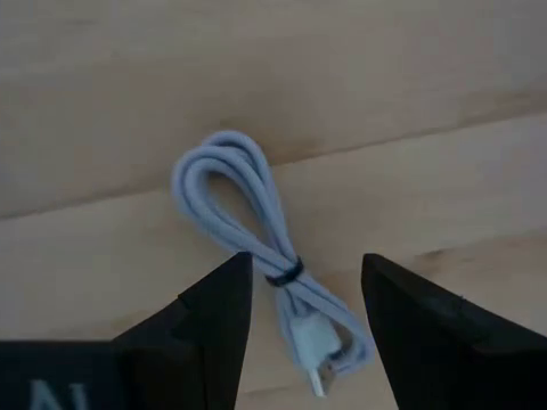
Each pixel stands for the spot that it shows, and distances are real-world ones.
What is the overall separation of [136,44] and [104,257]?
0.257 ft

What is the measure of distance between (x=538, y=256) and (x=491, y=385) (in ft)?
0.40

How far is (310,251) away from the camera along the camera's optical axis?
14.2cm

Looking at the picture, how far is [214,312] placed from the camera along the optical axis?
6.8 centimetres

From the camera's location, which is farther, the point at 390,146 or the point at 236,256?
the point at 390,146

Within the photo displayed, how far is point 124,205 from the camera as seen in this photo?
0.14 m

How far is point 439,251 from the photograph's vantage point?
0.477 feet

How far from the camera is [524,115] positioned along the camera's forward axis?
5.17 inches

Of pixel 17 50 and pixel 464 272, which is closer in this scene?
pixel 17 50

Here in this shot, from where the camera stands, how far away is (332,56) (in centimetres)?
12.4

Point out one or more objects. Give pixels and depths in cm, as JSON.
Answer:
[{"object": "counter", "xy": [481, 136], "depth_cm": 13.3}]

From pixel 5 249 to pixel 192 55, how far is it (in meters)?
0.10

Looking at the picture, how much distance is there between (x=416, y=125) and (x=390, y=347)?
0.265 feet

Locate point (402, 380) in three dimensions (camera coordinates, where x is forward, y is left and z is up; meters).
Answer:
(0.079, -0.028, -0.038)

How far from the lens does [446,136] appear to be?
13.3 cm

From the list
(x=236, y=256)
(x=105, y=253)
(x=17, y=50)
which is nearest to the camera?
(x=236, y=256)

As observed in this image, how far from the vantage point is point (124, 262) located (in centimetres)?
14.2

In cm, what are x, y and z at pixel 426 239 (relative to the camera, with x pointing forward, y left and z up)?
(14.4, -6.0, -1.4)
